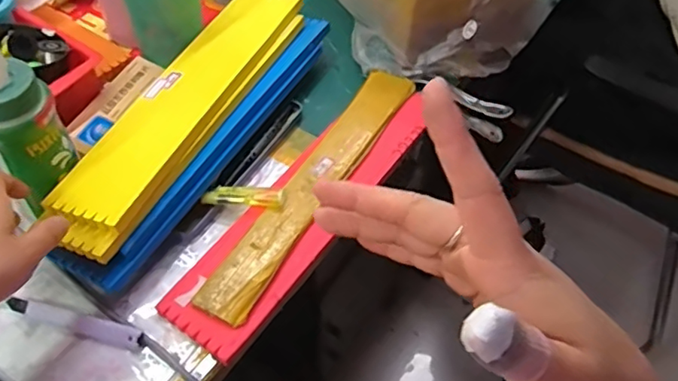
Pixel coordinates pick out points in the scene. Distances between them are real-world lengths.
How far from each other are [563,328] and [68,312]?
0.391 m

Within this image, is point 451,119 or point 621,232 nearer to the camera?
point 451,119

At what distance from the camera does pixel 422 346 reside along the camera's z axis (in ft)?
4.041

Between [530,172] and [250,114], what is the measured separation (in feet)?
3.209

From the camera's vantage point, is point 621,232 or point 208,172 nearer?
point 208,172

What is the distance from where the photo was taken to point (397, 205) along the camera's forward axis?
0.263 meters

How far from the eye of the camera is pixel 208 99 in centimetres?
52.5

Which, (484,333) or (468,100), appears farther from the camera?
(468,100)

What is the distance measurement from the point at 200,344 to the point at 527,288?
11.61 inches

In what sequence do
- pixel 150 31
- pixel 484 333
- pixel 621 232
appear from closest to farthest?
pixel 484 333 < pixel 150 31 < pixel 621 232

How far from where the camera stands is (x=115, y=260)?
45.0 cm

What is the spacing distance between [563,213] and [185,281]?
1107 millimetres

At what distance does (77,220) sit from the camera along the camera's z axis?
45.3 centimetres

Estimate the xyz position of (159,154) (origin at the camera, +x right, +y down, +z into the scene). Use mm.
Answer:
(-153, -30, 480)

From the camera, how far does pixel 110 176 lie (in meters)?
0.471

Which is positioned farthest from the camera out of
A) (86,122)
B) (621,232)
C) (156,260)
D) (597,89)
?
(621,232)

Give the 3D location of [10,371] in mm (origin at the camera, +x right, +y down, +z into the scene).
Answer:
(-260, 143, 435)

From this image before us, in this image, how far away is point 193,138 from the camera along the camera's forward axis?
50.5cm

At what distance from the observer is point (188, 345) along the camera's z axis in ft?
1.478

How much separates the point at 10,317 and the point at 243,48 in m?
0.325

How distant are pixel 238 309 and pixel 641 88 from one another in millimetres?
660

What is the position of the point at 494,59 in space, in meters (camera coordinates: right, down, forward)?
(0.172, -0.145, 0.650)

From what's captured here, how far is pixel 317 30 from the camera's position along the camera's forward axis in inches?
24.75
